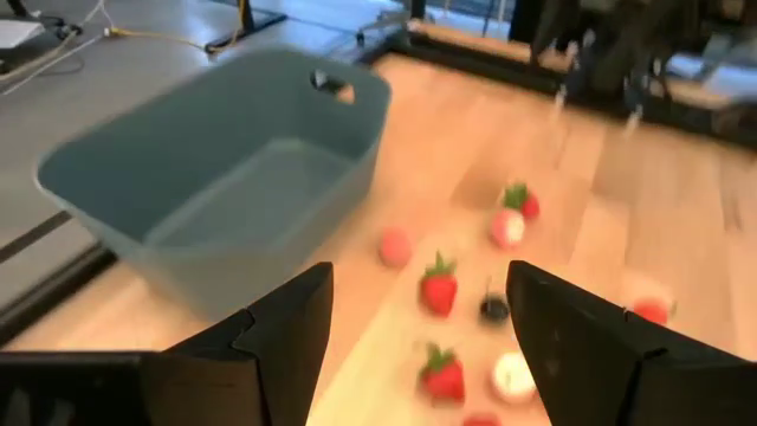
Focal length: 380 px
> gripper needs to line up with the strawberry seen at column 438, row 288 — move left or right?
Right
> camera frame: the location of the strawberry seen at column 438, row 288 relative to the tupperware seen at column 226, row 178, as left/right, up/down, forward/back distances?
Right by 229 mm; down by 106 mm; back by 116 mm
